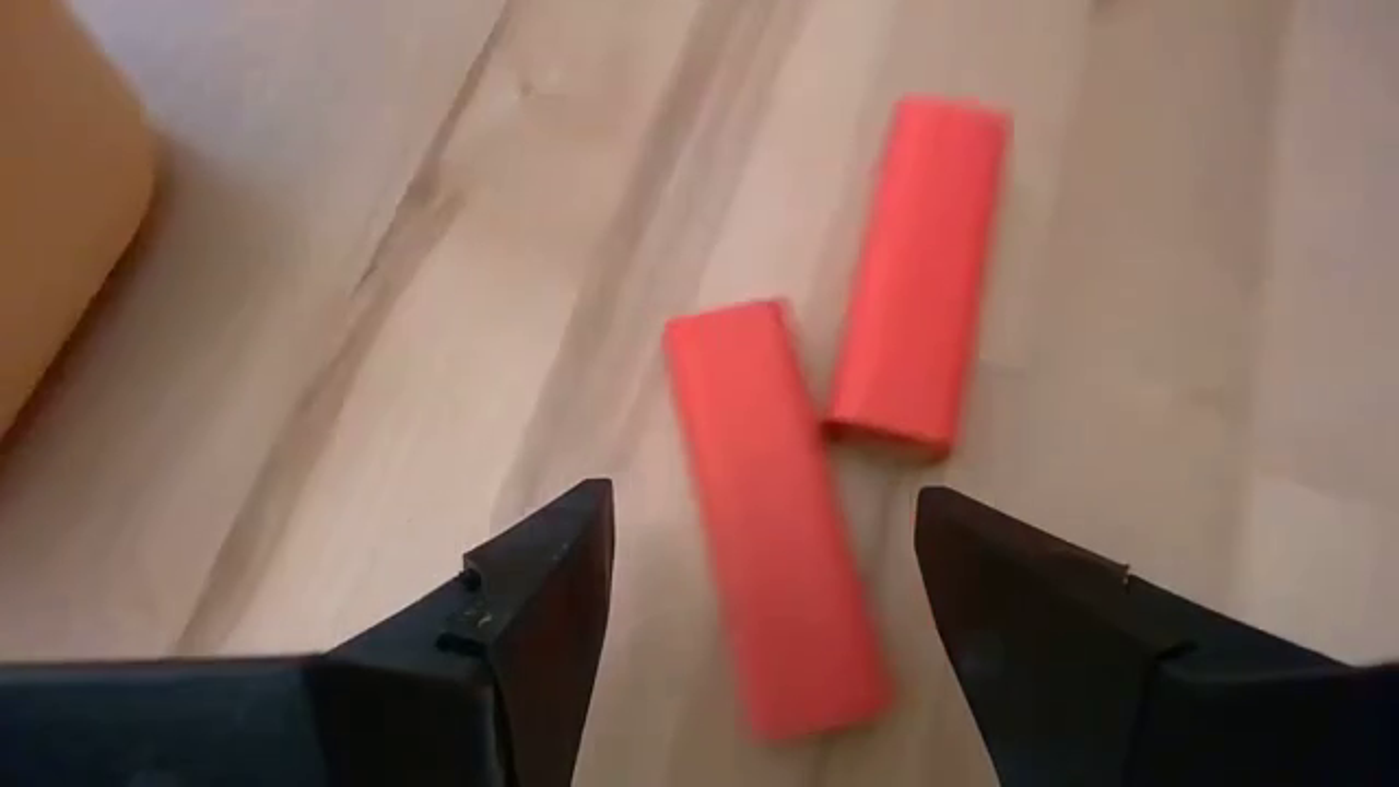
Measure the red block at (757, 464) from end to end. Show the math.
Physical span ≈ 7.8 cm
Edges: (717, 310), (826, 729)
Apparent span = sqrt((826 - 717)^2 + (729 - 310)^2) = 433 px
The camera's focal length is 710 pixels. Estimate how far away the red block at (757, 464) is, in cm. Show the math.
Distance from the camera = focal length * physical span / apparent span = 710 * 7.8 / 433 = 12.8 cm
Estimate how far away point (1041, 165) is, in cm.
16.9
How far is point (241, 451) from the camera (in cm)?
14.2
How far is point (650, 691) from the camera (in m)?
0.129
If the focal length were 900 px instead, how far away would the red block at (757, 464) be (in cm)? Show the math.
Distance from the camera = focal length * physical span / apparent span = 900 * 7.8 / 433 = 16.2 cm
